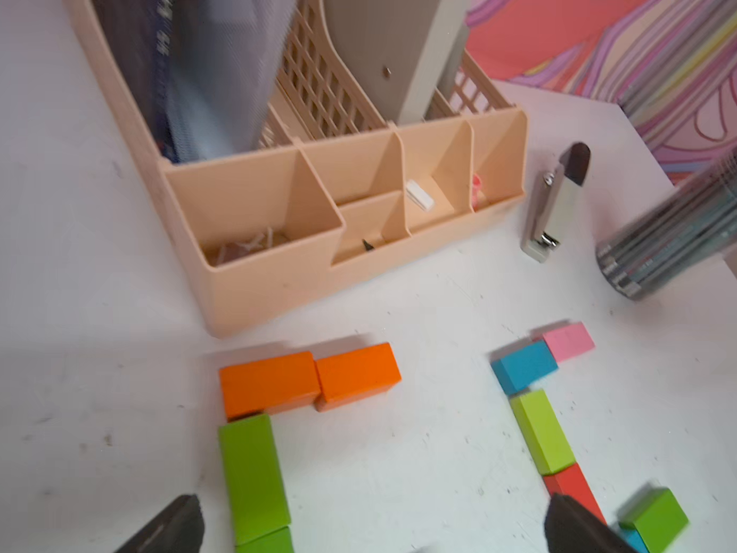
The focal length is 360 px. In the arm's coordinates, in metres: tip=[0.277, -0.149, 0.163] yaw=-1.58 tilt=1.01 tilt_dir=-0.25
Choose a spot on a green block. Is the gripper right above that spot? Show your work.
Green block: pixel (260, 513)
Where the gripper would land: (290, 518)
Gap right in the image ≈ -0.016 m
Gap up in the image ≈ 0.002 m
Image right, in the arm's axes = (cos(yaw), sin(yaw)) = (cos(-1.58), sin(-1.58)) = (-0.009, -1.000)
Image up, in the arm's axes = (-sin(yaw), cos(yaw)) = (1.000, -0.009)
Move = gap right · image right + gap up · image up = -0.016 · (-0.009, -1.000) + 0.002 · (1.000, -0.009) = (0.002, 0.016) m
New position = tip + move = (0.277, -0.149) + (0.002, 0.016) = (0.279, -0.133) m
Distance to move = √(0.002² + 0.016²) = 0.016 m
Lined up (within 0.02 m)? 0.016 < 0.02, so yes
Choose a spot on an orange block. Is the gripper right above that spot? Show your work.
Orange block: pixel (359, 374)
Where the gripper would land: (290, 518)
Gap right in the image ≈ 0.038 m
Gap up in the image ≈ 0.080 m
Image right, in the arm's axes = (cos(yaw), sin(yaw)) = (cos(-1.58), sin(-1.58)) = (-0.009, -1.000)
Image up, in the arm's axes = (-sin(yaw), cos(yaw)) = (1.000, -0.009)
Move = gap right · image right + gap up · image up = 0.038 · (-0.009, -1.000) + 0.080 · (1.000, -0.009) = (0.080, -0.039) m
New position = tip + move = (0.277, -0.149) + (0.080, -0.039) = (0.357, -0.188) m
Distance to move = √(0.080² + (-0.039)²) = 0.089 m
Lined up (within 0.02 m)? 0.089 ≥ 0.02, so no
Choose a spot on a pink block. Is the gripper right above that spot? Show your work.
Pink block: pixel (568, 340)
Where the gripper would land: (290, 518)
Gap right in the image ≈ 0.251 m
Gap up in the image ≈ 0.140 m
Image right, in the arm's axes = (cos(yaw), sin(yaw)) = (cos(-1.58), sin(-1.58)) = (-0.009, -1.000)
Image up, in the arm's axes = (-sin(yaw), cos(yaw)) = (1.000, -0.009)
Move = gap right · image right + gap up · image up = 0.251 · (-0.009, -1.000) + 0.140 · (1.000, -0.009) = (0.138, -0.252) m
New position = tip + move = (0.277, -0.149) + (0.138, -0.252) = (0.415, -0.401) m
Distance to move = √(0.138² + (-0.252)²) = 0.287 m
Lined up (within 0.02 m)? 0.287 ≥ 0.02, so no
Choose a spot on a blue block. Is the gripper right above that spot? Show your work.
Blue block: pixel (530, 363)
Where the gripper would land: (290, 518)
Gap right in the image ≈ 0.199 m
Gap up in the image ≈ 0.113 m
Image right, in the arm's axes = (cos(yaw), sin(yaw)) = (cos(-1.58), sin(-1.58)) = (-0.009, -1.000)
Image up, in the arm's axes = (-sin(yaw), cos(yaw)) = (1.000, -0.009)
Move = gap right · image right + gap up · image up = 0.199 · (-0.009, -1.000) + 0.113 · (1.000, -0.009) = (0.111, -0.200) m
New position = tip + move = (0.277, -0.149) + (0.111, -0.200) = (0.388, -0.349) m
Distance to move = √(0.111² + (-0.200)²) = 0.229 m
Lined up (within 0.02 m)? 0.229 ≥ 0.02, so no
